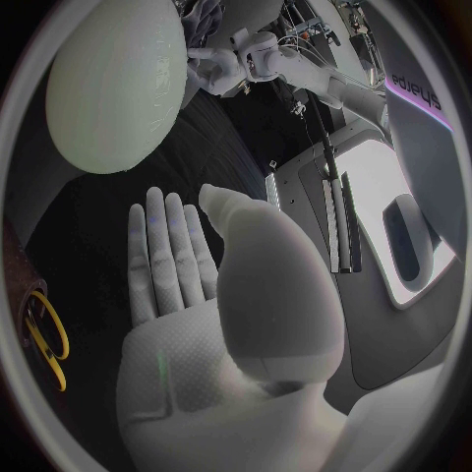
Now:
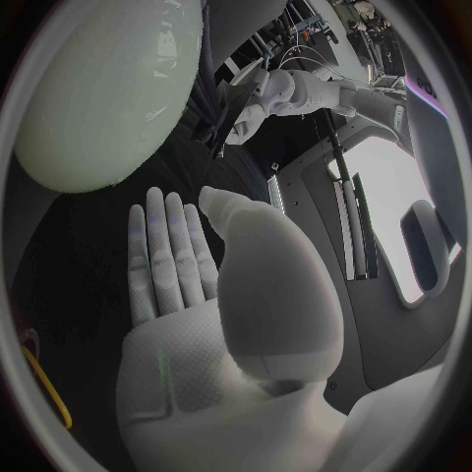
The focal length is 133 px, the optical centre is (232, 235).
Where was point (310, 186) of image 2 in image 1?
[306, 185]
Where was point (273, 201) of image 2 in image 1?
[270, 198]
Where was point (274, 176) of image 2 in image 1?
[272, 174]
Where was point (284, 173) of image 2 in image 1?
[282, 171]
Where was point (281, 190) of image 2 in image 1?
[278, 188]
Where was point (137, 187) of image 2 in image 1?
[138, 179]
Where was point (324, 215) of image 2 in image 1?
[319, 214]
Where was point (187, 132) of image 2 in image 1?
[186, 127]
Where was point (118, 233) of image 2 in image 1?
[120, 220]
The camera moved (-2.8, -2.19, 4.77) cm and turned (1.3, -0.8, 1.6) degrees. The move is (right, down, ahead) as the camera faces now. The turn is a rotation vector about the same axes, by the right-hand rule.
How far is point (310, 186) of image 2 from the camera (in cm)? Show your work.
Match in image 1: (306, 185)
Lens distortion: too large to triangulate
Depth ≈ 188.8 cm
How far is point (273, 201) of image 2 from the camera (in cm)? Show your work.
Match in image 1: (270, 198)
Lens distortion: too large to triangulate
Depth ≈ 241.7 cm
